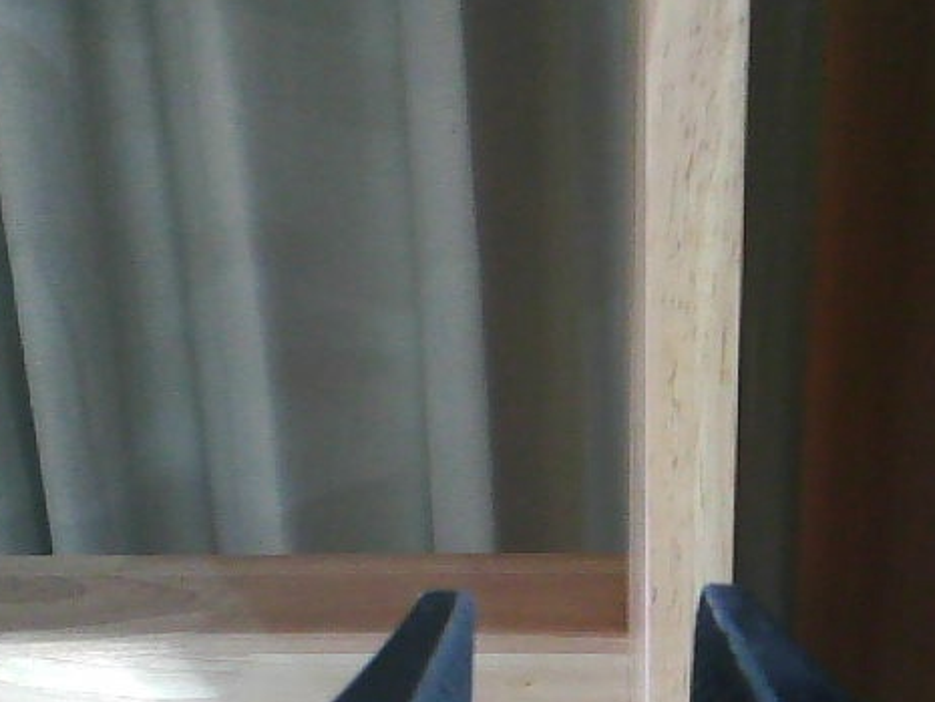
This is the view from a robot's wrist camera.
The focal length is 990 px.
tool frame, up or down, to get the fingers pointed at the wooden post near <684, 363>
up
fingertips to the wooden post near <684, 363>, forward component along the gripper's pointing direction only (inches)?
1.8 inches
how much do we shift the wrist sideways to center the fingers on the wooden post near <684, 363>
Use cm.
right 1.7 centimetres
